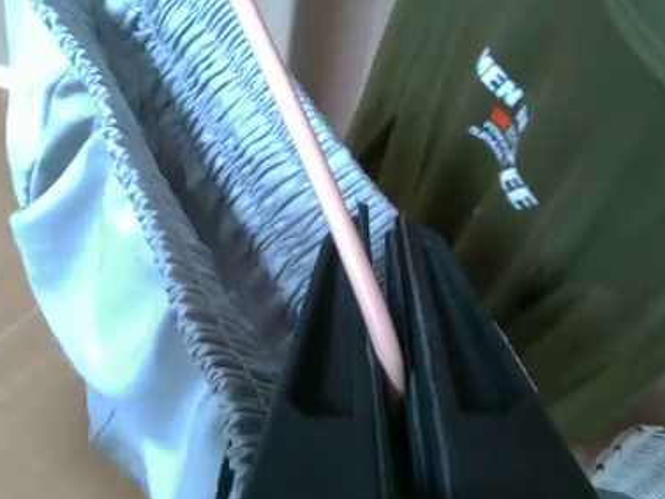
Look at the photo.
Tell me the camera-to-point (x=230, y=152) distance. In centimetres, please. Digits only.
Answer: 16.8
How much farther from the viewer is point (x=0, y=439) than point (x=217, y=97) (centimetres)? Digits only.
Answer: 80.1
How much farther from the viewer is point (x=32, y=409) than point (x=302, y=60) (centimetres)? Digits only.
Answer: 30.2
